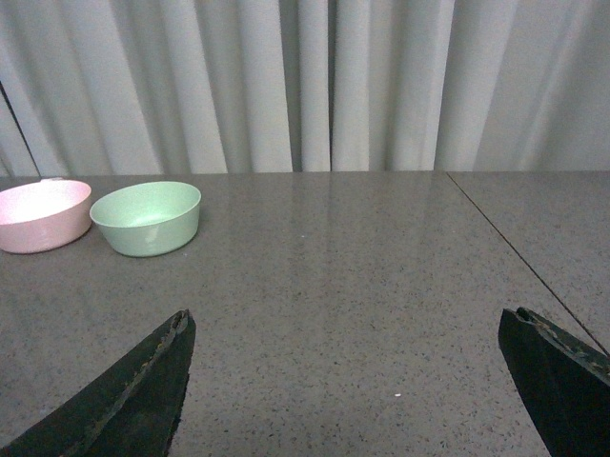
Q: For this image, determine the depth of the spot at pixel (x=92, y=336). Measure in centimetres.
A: 30.8 centimetres
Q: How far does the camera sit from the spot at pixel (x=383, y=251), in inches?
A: 16.4 inches
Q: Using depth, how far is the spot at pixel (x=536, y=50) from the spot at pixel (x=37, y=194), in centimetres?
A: 73.6 centimetres
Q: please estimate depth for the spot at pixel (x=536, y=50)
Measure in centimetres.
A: 57.5 centimetres
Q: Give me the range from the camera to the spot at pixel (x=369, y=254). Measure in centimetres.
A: 41.3 centimetres
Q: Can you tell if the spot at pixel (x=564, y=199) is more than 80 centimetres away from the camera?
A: no
